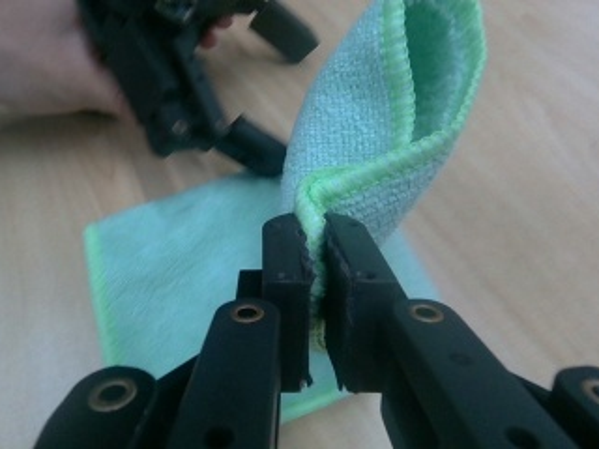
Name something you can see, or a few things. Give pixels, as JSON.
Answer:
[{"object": "cloth", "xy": [384, 120]}]

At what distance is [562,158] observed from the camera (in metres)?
0.219

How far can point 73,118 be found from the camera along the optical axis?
257 millimetres

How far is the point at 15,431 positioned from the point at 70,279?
69 mm

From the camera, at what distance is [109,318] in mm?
187

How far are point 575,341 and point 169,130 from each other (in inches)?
7.55

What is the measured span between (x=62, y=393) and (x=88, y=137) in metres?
0.153

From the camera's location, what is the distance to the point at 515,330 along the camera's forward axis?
0.176 metres

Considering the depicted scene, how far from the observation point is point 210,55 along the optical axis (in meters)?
0.280

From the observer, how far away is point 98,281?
0.196m

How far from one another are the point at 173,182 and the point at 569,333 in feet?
0.663

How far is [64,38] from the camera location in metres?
0.195

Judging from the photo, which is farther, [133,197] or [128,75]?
[133,197]

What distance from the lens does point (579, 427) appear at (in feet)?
0.178

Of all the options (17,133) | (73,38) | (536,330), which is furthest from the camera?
(17,133)

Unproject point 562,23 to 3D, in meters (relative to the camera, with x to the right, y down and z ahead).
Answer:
(0.171, -0.132, 0.275)

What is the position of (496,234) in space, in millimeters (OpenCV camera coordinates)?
(93, 5, 199)

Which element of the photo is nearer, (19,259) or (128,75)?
(128,75)
